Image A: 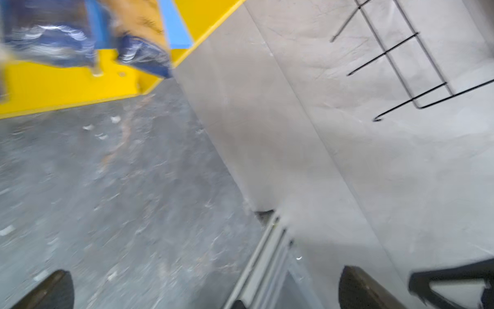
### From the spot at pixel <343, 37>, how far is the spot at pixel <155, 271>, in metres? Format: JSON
{"answer_m": 0.440}

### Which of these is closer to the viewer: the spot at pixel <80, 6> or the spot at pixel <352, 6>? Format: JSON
{"answer": "spot at pixel <80, 6>"}

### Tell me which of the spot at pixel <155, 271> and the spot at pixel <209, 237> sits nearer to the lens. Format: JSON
{"answer": "spot at pixel <155, 271>"}

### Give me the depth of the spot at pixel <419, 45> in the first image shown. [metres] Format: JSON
{"answer_m": 0.425}

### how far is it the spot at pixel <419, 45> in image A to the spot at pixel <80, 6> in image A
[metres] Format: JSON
{"answer_m": 0.445}

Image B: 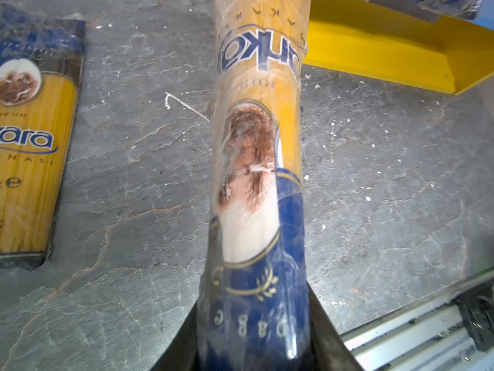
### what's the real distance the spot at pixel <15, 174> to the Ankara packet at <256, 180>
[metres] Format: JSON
{"answer_m": 0.256}

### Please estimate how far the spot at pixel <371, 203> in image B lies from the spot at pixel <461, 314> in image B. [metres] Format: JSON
{"answer_m": 0.211}

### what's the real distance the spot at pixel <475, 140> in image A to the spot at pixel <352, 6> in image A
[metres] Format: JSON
{"answer_m": 0.258}

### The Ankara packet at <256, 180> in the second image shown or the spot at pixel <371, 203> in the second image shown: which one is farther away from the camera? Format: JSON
{"answer": "spot at pixel <371, 203> in the second image shown"}

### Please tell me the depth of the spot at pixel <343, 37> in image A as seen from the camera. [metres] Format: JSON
{"answer_m": 0.460}

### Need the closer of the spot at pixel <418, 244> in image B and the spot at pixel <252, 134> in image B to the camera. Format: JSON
{"answer": "spot at pixel <252, 134> in image B"}

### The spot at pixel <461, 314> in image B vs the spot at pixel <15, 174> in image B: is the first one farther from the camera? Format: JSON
{"answer": true}

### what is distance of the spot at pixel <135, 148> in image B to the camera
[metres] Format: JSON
{"answer_m": 0.263}

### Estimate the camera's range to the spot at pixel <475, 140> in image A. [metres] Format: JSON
{"answer_m": 0.456}

